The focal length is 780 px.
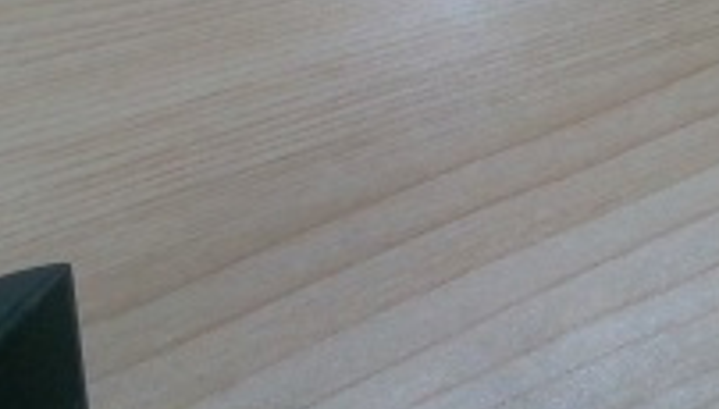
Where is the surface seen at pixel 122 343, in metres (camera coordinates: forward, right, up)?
(0.130, -0.040, -0.024)

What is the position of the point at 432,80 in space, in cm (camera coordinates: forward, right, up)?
(16.7, 1.5, 2.6)

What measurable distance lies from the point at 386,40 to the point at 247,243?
0.060 m

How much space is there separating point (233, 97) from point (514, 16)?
0.067 meters

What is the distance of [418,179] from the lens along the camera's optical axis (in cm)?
15.1

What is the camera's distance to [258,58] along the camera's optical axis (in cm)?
17.0

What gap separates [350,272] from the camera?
5.47 inches

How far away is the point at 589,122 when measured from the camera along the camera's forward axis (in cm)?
16.0

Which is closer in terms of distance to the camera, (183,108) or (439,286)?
(439,286)

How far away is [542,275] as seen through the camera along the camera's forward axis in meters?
0.139

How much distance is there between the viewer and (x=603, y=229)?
0.477 ft

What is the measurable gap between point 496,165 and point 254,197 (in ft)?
0.157

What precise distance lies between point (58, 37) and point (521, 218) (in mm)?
108

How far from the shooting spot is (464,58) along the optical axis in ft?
0.560

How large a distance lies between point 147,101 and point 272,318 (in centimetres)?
5.8

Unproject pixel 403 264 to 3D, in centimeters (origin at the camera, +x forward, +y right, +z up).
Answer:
(14.0, 0.8, -1.1)

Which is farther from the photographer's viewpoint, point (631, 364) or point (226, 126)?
point (226, 126)

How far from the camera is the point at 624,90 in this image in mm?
166

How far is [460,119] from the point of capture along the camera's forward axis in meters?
0.161
